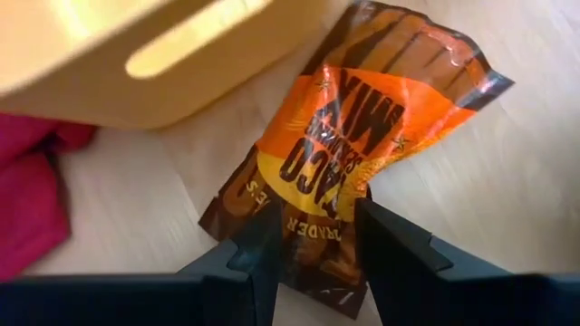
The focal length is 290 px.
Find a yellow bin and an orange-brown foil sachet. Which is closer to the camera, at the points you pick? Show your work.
Yellow bin: pixel (110, 54), depth ≈ 6.8 cm
Orange-brown foil sachet: pixel (362, 118), depth ≈ 10.2 cm
Comparison: 6.8 < 10.2
Closer: yellow bin
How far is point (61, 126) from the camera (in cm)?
13.0
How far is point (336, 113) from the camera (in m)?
0.104
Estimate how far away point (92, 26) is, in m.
0.134
